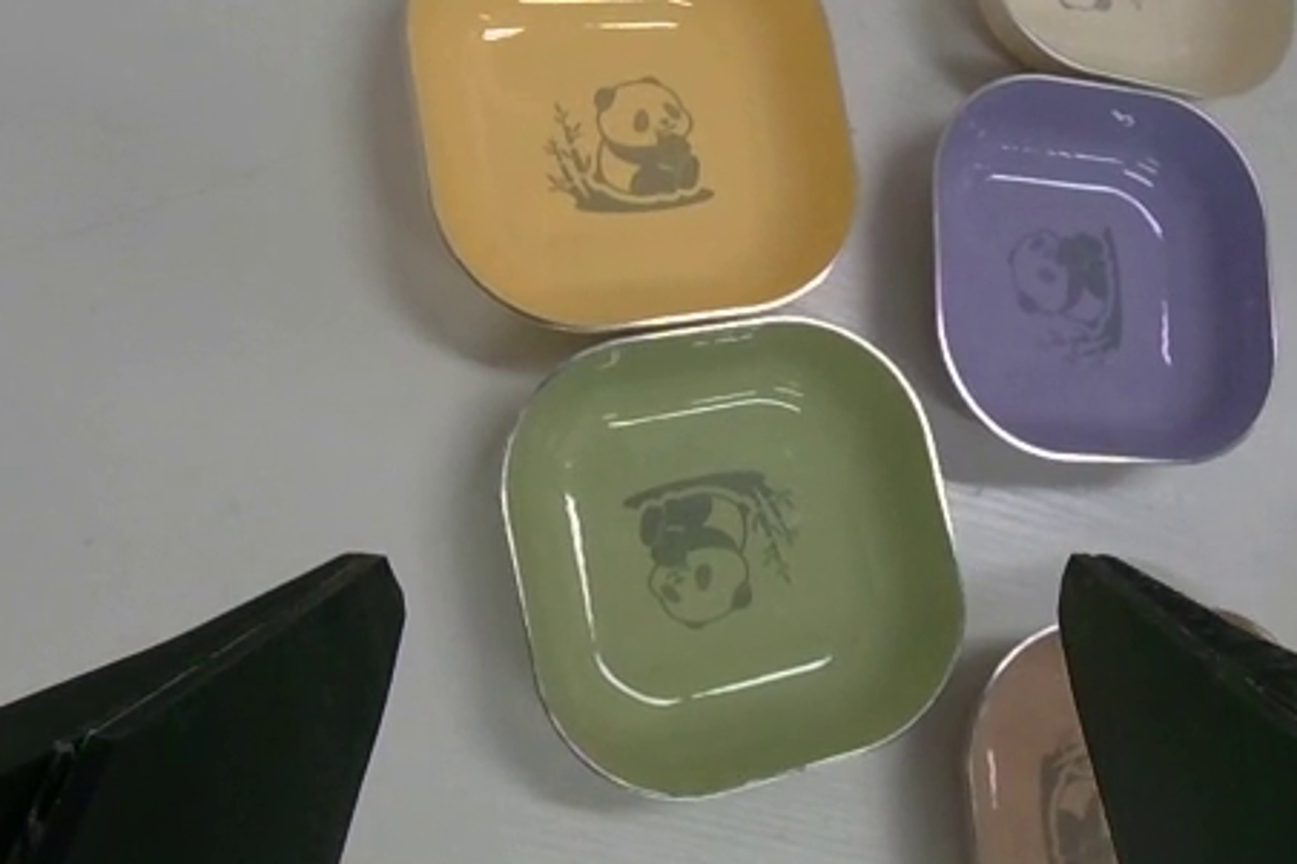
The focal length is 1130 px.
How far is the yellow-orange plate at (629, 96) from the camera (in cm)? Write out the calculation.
Physical size: about 14.2 cm
Edge pixels: (422, 138), (837, 79)
Apparent size = sqrt((837 - 422)^2 + (138 - 79)^2) = 419 px
Depth = focal length * physical size / apparent size = 1130 * 14.2 / 419 = 38.3 cm
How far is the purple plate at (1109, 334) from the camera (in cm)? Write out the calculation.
Physical size: about 14.2 cm
Edge pixels: (1106, 87), (1106, 460)
Apparent size = 460 - 87 = 373 px
Depth = focal length * physical size / apparent size = 1130 * 14.2 / 373 = 43.0 cm
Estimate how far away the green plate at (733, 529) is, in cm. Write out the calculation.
Physical size: about 14.6 cm
Edge pixels: (688, 330), (777, 774)
Apparent size = sqrt((777 - 688)^2 + (774 - 330)^2) = 453 px
Depth = focal length * physical size / apparent size = 1130 * 14.6 / 453 = 36.4 cm
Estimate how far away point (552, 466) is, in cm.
36.3
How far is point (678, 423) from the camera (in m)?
0.381
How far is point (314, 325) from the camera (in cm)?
35.2
